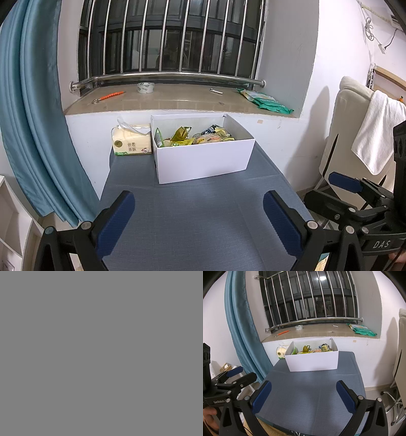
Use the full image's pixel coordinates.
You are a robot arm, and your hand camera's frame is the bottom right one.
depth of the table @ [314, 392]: 32 centimeters
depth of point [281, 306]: 91 centimeters
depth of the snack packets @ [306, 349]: 52 centimeters
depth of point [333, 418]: 21 centimeters
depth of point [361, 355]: 54 centimeters
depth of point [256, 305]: 65 centimeters
